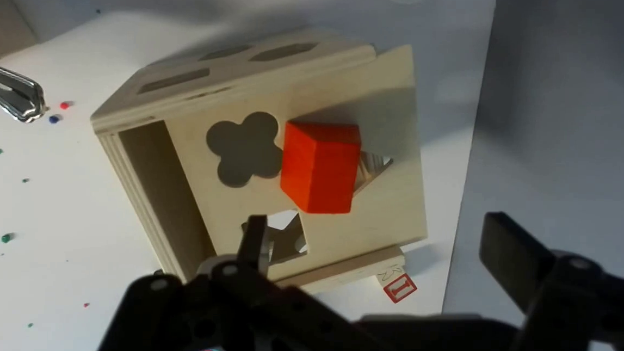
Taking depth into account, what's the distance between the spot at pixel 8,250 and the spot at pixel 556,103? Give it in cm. The vector from the spot at pixel 8,250 to the spot at pixel 556,103 has a length of 45.5 cm.
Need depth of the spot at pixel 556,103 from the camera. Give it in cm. Along the camera's viewing axis, the spot at pixel 556,103 is 29.4 cm out.
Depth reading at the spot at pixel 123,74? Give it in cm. Measured from the camera, the spot at pixel 123,74 is 30.2 cm away.
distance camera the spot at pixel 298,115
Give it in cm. The spot at pixel 298,115 has a depth from the camera of 21.1 cm.
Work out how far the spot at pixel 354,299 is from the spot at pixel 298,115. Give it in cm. Between the spot at pixel 354,299 and the spot at pixel 298,115, the distance is 30.4 cm.
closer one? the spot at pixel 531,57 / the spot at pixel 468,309 The nearer to the camera, of the spot at pixel 531,57 and the spot at pixel 468,309, is the spot at pixel 531,57.
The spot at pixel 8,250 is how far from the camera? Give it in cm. The estimated depth of the spot at pixel 8,250 from the camera is 33.7 cm.
